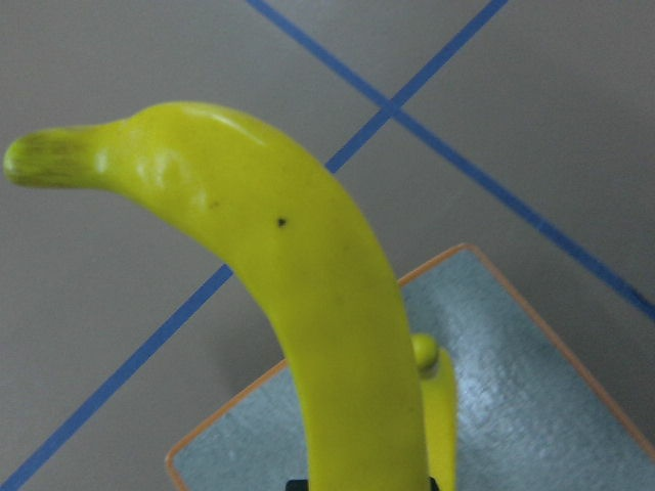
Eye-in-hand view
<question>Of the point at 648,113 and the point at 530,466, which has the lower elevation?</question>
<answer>the point at 648,113</answer>
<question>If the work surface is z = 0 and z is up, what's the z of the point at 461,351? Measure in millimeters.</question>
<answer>58 millimetres</answer>
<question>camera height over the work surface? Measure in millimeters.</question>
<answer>333 millimetres</answer>
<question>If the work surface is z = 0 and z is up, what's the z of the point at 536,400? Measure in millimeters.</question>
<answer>59 millimetres</answer>
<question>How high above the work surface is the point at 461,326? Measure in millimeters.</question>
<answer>58 millimetres</answer>
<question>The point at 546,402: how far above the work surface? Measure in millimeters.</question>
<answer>58 millimetres</answer>
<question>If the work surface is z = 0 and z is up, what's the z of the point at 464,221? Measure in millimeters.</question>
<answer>0 millimetres</answer>
